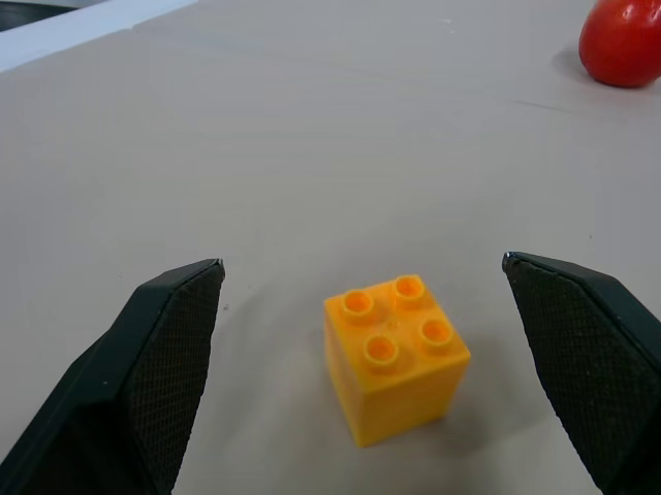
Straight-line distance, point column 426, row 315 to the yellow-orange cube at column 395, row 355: 1.8 centimetres.
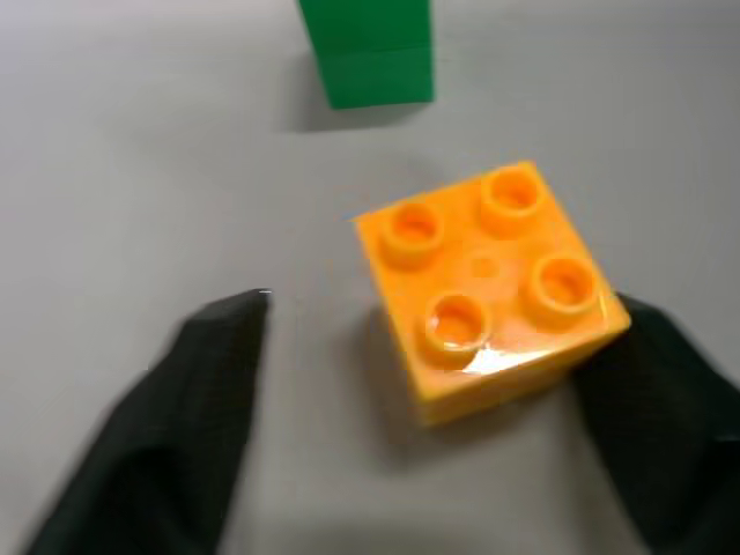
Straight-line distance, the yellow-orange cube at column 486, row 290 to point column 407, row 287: 1.4 centimetres.
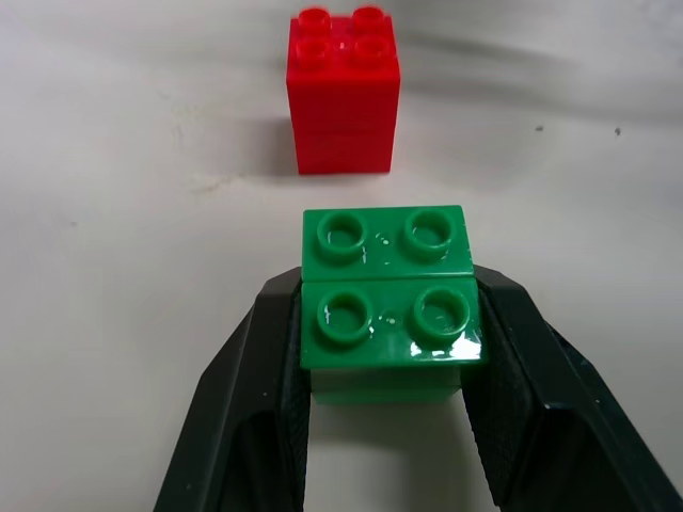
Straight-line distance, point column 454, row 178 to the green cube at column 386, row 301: 8.0 centimetres.
